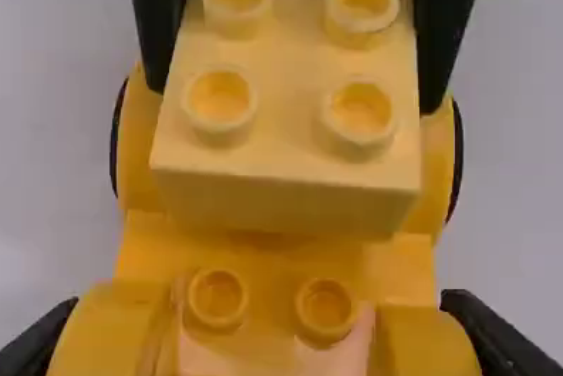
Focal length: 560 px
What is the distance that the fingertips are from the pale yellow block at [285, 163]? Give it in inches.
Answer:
The fingertips are 1.5 inches from the pale yellow block at [285, 163].
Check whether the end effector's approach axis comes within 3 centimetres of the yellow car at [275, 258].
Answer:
yes
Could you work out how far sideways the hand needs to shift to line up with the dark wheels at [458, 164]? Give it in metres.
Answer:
For the dark wheels at [458, 164]: 0.035 metres to the right.
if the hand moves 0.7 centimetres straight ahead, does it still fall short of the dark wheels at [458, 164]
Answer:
yes
